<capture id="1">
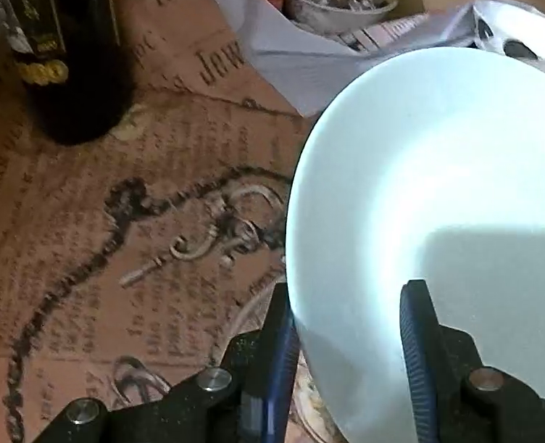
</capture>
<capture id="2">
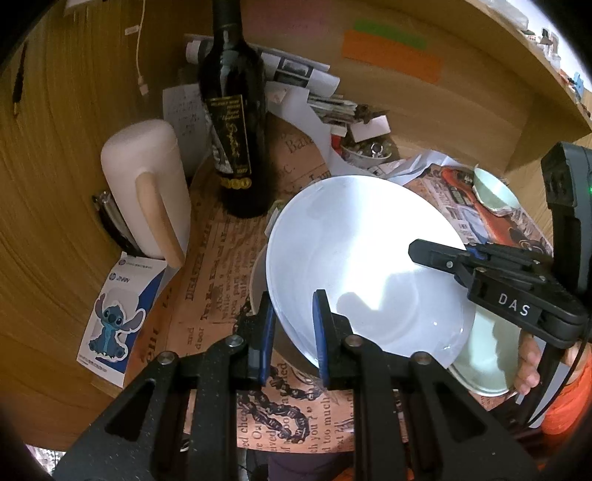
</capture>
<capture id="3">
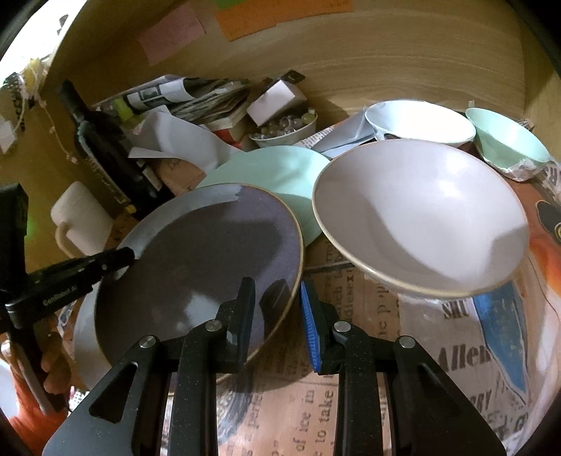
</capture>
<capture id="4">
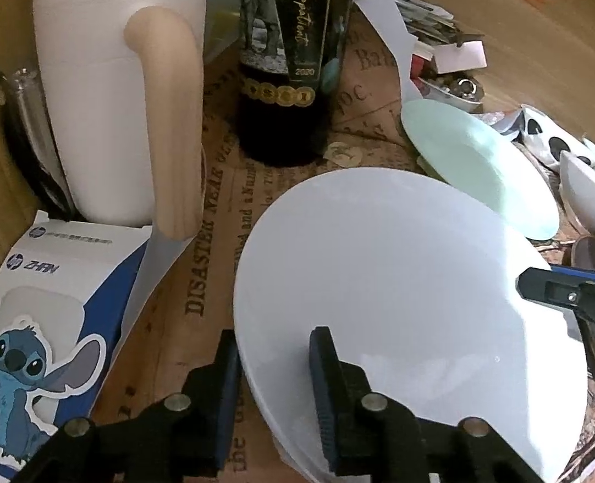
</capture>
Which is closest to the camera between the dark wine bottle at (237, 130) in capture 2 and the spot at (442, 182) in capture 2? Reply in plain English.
The dark wine bottle at (237, 130) in capture 2 sits closer.
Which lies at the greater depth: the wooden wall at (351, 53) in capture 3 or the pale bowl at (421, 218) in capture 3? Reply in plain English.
Farther: the wooden wall
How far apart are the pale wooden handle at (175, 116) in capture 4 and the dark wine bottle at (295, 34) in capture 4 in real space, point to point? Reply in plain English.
The distance is about 11.4cm.
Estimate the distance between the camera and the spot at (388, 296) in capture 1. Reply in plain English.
Roughly 13.2cm from the viewpoint.
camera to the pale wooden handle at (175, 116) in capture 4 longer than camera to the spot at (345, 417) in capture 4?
Yes
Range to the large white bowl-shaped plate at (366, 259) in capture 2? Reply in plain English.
Roughly 17.1cm from the viewpoint.
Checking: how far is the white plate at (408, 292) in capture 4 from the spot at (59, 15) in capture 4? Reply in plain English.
My estimate is 20.4cm.
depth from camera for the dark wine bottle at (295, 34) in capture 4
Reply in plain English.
That's 16.8cm.
